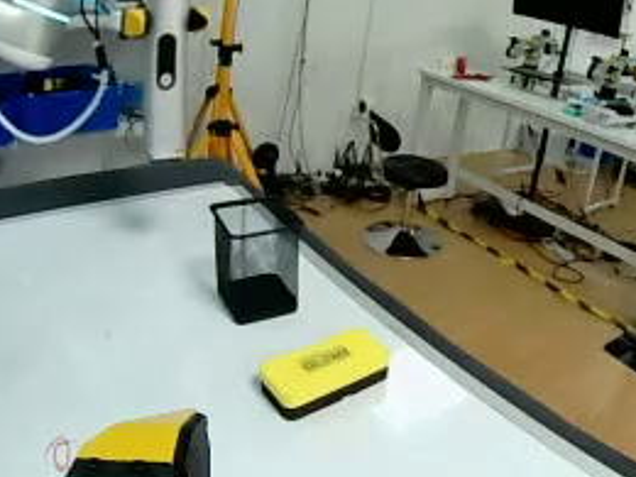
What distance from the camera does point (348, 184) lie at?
9.476 ft

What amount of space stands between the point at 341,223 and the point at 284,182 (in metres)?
0.475

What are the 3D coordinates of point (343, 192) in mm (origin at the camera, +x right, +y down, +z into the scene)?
(144, -260, 2915)

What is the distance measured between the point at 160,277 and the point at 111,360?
145 millimetres

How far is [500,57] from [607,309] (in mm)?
2308

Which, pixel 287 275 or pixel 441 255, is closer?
pixel 287 275

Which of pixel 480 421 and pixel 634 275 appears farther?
pixel 634 275

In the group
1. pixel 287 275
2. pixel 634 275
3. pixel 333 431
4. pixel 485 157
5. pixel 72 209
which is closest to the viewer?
pixel 333 431

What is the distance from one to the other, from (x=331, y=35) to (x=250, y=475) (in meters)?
2.731

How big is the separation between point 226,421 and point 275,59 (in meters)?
2.505

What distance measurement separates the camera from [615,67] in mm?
2488

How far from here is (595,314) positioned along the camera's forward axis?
6.171 ft

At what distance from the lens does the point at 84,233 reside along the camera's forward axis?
25.60 inches

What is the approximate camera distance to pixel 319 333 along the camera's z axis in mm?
501

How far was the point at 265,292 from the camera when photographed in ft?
1.670

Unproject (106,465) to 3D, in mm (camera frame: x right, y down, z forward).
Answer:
(-42, 40, 83)

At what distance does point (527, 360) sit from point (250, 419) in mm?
1492

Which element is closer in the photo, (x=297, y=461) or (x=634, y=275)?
(x=297, y=461)

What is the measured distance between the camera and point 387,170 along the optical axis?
2208 millimetres

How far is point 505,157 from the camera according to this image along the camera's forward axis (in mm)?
3766

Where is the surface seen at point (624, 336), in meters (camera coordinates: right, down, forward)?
(1.157, 0.406, 1.714)

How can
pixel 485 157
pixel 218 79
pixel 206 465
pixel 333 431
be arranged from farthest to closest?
1. pixel 485 157
2. pixel 218 79
3. pixel 333 431
4. pixel 206 465

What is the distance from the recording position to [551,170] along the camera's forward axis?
11.260 ft
